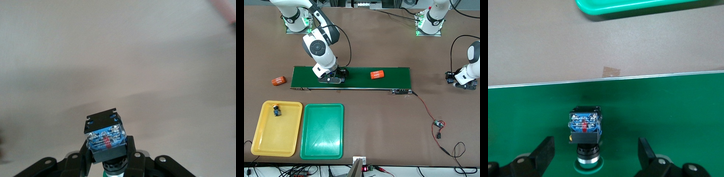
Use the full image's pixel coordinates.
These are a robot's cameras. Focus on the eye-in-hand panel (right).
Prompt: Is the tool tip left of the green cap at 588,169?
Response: no

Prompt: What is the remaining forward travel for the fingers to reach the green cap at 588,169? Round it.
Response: 0.01 metres.

